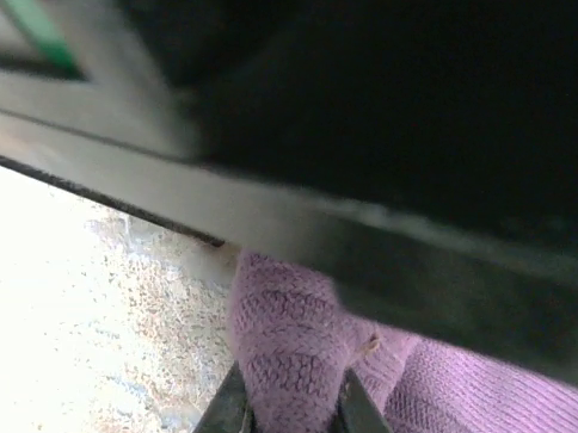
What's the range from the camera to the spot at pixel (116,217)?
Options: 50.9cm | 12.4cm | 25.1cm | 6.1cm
12.4cm
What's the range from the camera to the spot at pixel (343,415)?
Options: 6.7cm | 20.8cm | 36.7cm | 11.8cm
6.7cm
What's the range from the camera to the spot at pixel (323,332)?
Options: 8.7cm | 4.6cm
8.7cm
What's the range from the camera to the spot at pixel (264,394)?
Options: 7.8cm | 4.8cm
7.8cm
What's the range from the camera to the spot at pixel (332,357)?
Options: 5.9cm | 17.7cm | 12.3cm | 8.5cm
8.5cm
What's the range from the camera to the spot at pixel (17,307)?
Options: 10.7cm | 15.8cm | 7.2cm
10.7cm
